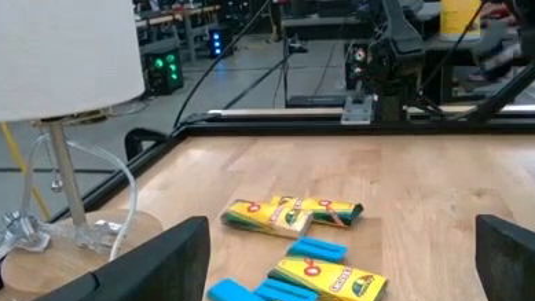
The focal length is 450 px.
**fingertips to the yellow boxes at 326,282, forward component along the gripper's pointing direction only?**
That'd be 21.9 cm.

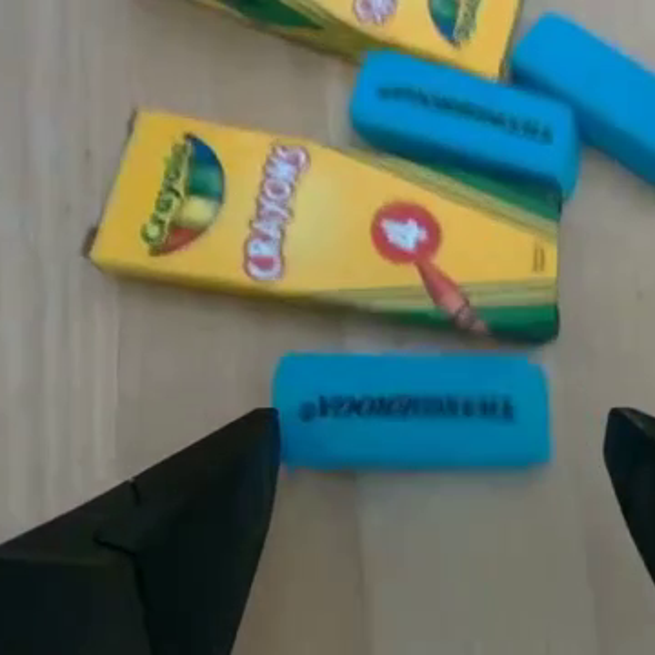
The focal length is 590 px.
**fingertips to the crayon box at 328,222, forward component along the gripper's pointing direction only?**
That'd be 3.0 cm.

